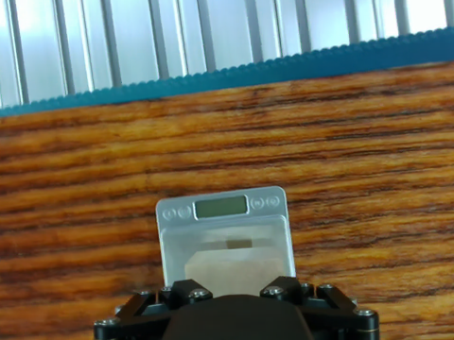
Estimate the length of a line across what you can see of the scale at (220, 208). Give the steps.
Actual size ≈ 10.3 cm
Opposite edges: (161, 252), (289, 237)
Apparent size = √((289 − 161)² + (252 − 237)²) = 129 px
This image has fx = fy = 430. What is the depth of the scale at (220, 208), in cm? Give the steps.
Distance = focal length × actual size / apparent size = 430 × 10.3 / 129 = 34.3 cm
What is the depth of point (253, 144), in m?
0.353
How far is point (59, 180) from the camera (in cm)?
35.8
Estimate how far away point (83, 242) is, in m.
0.358
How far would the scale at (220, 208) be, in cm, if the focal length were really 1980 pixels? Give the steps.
Distance = focal length × actual size / apparent size = 1980 × 10.3 / 129 = 158.1 cm
